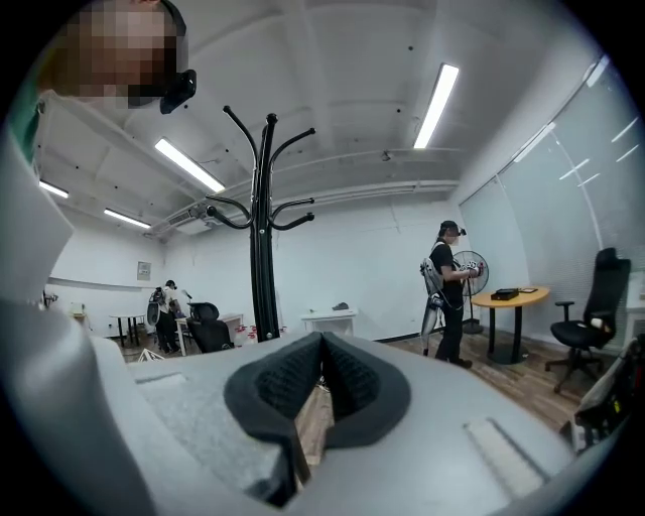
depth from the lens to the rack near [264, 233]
Roughly 0.352 m.
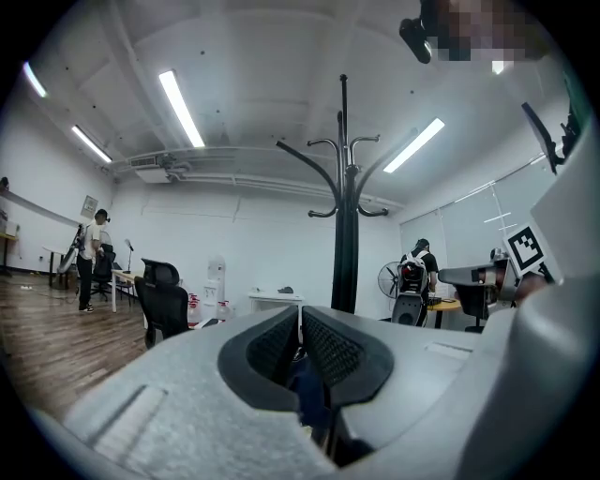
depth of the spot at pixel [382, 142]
Roughly 2.429 m.
